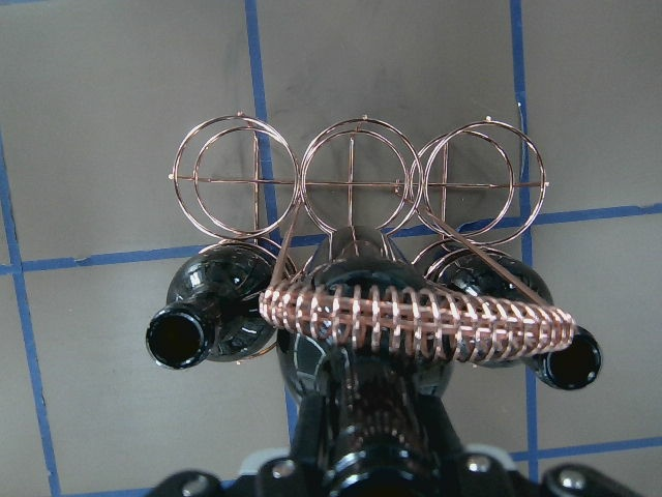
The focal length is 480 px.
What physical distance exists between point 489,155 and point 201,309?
0.33 meters

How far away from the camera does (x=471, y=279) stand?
305 millimetres

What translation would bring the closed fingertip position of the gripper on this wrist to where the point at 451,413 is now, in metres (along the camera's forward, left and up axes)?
(0.314, -0.103, -0.107)

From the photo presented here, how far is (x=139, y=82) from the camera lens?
42.8 cm

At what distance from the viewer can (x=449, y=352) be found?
137 millimetres

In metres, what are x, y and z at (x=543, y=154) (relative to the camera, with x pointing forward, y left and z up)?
(0.444, -0.192, 0.084)

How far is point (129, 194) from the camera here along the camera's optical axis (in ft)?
1.45

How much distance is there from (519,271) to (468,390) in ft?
0.65

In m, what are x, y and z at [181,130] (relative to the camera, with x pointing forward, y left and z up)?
(0.434, 0.141, 0.104)

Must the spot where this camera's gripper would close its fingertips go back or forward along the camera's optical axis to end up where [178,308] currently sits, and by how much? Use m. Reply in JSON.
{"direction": "forward", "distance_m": 0.041}

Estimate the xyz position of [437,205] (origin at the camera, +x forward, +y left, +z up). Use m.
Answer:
(0.447, -0.093, 0.037)

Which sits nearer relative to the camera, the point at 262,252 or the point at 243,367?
the point at 262,252

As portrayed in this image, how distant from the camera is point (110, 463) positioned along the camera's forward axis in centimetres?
47.4

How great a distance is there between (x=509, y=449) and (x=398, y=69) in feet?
1.27

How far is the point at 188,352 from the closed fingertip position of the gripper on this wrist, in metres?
0.09

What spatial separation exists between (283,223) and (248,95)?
119 mm

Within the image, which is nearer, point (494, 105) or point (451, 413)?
point (494, 105)

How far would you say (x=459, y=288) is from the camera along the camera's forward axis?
1.017 ft

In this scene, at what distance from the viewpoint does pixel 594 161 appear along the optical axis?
0.45 m

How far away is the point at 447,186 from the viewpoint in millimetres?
445

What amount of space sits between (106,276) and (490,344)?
0.41 meters

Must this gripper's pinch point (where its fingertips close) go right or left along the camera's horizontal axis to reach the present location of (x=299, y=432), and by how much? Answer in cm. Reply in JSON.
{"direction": "left", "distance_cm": 2.1}

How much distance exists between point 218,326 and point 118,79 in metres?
0.31

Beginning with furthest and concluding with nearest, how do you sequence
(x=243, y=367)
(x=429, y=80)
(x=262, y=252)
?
1. (x=243, y=367)
2. (x=429, y=80)
3. (x=262, y=252)

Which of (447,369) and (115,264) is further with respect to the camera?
(115,264)

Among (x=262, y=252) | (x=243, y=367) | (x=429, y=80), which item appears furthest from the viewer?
(x=243, y=367)

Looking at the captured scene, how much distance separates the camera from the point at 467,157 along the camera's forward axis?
17.45 inches
